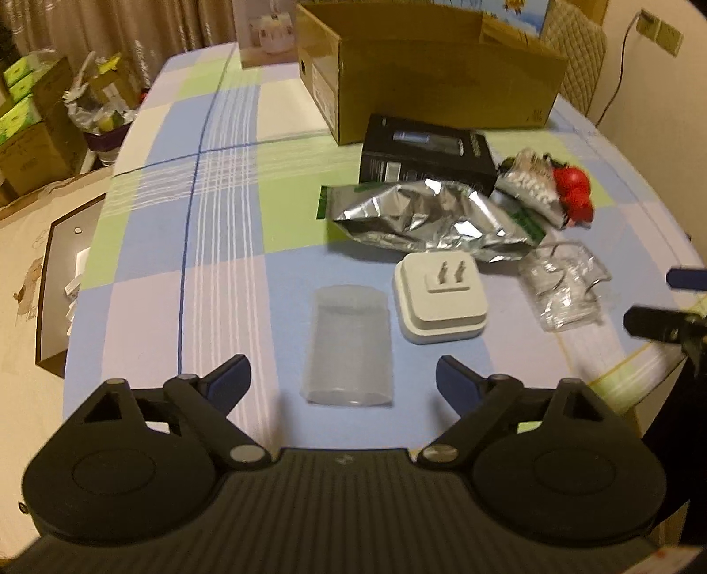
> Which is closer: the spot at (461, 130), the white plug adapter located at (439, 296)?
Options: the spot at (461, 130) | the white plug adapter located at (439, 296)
the white plug adapter located at (439, 296)
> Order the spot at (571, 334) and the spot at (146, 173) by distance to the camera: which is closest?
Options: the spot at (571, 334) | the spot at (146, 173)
the spot at (571, 334)
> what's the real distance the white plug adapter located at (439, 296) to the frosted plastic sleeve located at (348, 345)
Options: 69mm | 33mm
69mm
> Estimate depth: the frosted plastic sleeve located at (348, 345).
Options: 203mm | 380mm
203mm
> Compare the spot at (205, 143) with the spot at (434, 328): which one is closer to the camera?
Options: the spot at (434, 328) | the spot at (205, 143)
the spot at (434, 328)
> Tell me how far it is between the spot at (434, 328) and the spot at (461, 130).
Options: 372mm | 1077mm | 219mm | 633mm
219mm
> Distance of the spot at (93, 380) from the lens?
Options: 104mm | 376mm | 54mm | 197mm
197mm
